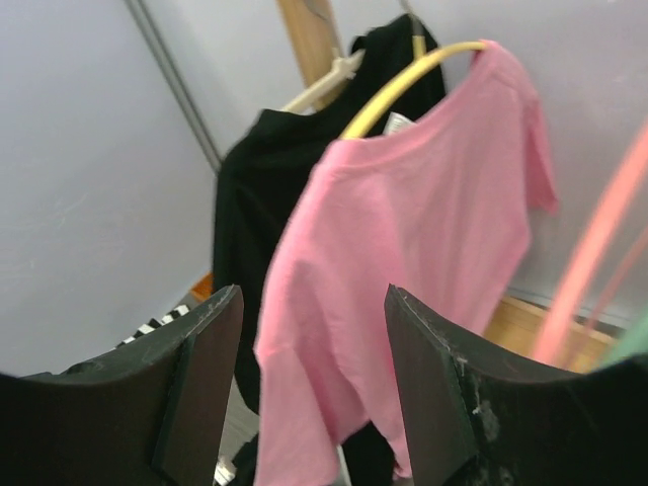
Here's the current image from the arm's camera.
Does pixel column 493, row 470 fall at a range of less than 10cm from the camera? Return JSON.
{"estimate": true}
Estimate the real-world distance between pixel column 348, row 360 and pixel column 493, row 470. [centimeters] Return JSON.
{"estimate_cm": 27.7}
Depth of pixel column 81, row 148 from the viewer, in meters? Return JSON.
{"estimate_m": 0.736}
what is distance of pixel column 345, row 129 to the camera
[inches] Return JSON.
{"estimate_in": 14.5}
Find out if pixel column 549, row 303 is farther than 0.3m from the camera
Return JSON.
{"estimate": true}
